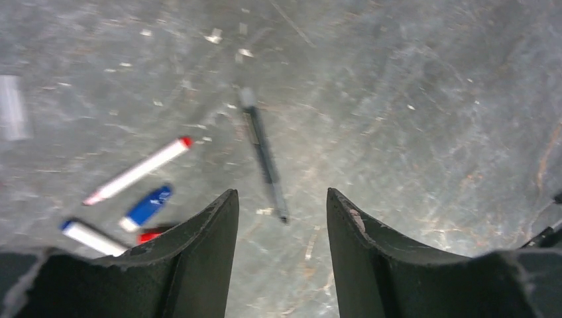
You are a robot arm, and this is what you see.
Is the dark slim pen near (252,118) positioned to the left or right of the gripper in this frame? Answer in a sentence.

With the gripper as reference, the dark slim pen near (252,118) sits to the left.

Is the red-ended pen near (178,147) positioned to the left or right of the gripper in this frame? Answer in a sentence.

With the gripper as reference, the red-ended pen near (178,147) sits to the left.

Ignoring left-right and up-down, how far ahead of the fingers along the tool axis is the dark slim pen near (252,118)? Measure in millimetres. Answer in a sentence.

Only counting the approach direction, the dark slim pen near (252,118) is forward of the fingertip plane by 88 millimetres.

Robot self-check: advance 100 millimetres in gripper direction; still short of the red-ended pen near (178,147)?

No

